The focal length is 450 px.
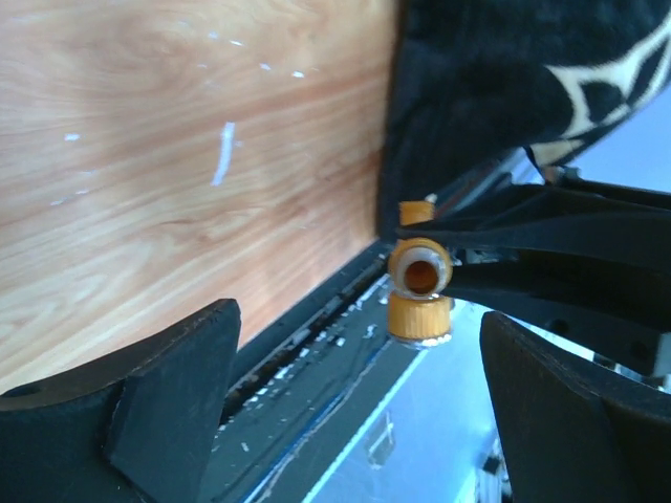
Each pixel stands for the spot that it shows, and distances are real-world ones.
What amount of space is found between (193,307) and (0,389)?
86mm

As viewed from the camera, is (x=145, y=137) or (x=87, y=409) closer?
(x=87, y=409)

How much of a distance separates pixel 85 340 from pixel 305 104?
175 mm

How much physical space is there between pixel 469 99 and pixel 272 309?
195 mm

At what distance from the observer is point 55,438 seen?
6.2 cm

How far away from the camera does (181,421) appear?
10.6 cm

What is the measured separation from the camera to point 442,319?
0.773ft

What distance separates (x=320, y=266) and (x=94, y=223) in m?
0.155

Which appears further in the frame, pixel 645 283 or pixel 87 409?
pixel 645 283

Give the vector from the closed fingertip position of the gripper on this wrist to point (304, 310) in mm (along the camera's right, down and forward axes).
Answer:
(-29, 22, 171)

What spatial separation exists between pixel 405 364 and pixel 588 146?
0.349 m

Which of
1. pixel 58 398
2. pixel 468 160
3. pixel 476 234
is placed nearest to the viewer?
pixel 58 398

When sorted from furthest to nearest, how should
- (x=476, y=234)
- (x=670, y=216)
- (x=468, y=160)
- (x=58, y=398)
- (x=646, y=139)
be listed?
1. (x=646, y=139)
2. (x=468, y=160)
3. (x=476, y=234)
4. (x=670, y=216)
5. (x=58, y=398)

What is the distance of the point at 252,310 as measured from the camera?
0.903 feet

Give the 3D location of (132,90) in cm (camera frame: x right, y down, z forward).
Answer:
(-8.6, -6.9, 19.7)

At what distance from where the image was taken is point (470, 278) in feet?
0.682

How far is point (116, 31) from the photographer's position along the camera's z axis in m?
0.188

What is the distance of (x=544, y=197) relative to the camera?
0.216m

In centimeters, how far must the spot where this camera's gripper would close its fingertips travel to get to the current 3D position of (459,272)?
8.1

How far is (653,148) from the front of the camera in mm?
640

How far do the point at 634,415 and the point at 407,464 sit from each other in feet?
1.588

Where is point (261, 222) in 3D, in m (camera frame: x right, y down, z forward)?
(-0.043, -0.017, 0.268)

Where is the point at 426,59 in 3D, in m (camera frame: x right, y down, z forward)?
(0.065, -0.138, 0.321)

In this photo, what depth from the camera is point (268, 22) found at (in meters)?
0.246

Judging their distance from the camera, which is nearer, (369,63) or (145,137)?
(145,137)

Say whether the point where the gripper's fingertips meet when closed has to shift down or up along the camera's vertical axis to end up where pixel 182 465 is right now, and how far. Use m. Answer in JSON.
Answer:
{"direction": "down", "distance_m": 0.030}

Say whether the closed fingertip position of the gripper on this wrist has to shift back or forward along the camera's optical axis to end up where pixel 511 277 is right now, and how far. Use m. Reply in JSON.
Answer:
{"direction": "forward", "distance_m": 0.056}
